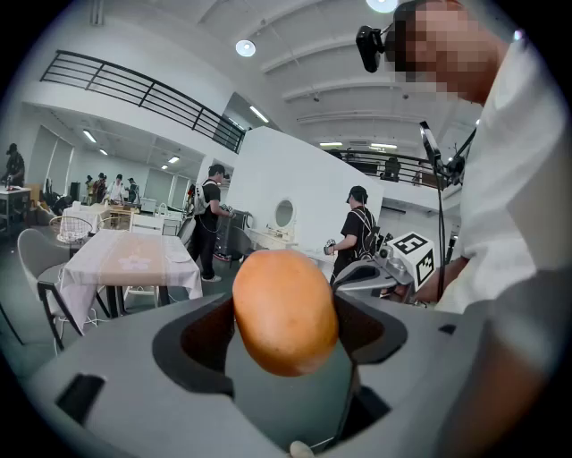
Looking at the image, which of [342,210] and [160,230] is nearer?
[160,230]

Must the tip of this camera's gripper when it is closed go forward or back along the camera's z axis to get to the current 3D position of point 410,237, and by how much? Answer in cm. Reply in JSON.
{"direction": "forward", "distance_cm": 10.7}

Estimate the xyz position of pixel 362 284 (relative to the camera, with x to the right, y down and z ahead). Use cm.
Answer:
(12.6, 9.4, 19.6)

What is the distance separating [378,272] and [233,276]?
2.303m

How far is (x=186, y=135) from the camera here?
255.0 cm

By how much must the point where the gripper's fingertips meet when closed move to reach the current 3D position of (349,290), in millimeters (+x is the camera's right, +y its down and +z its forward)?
(93, 47, 84)

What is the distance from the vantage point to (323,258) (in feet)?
6.144

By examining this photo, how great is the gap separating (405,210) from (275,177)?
4.000m

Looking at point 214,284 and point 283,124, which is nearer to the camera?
point 214,284

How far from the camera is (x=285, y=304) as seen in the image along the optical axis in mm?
89

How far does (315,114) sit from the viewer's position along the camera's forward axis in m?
5.256

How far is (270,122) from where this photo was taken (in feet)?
16.747

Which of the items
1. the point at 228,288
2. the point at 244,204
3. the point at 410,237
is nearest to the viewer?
the point at 410,237

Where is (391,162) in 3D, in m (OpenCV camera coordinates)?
(3.206, -1.990, 3.220)

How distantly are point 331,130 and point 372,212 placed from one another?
20.841ft

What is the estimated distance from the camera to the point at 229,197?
3903mm

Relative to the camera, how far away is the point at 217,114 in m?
3.012

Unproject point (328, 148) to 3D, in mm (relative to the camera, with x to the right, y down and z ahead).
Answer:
(2294, -4317, 6468)

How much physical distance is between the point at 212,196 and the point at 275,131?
287.7 cm

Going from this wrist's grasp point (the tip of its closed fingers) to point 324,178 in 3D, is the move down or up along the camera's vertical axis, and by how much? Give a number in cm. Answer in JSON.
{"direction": "up", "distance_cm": 100.0}

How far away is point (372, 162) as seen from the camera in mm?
3566

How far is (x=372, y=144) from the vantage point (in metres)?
5.257

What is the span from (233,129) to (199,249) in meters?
4.414

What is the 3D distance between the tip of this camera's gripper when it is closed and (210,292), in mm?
1900

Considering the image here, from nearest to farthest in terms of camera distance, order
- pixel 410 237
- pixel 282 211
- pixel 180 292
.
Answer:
1. pixel 410 237
2. pixel 180 292
3. pixel 282 211

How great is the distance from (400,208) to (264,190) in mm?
4126

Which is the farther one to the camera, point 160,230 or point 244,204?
point 244,204
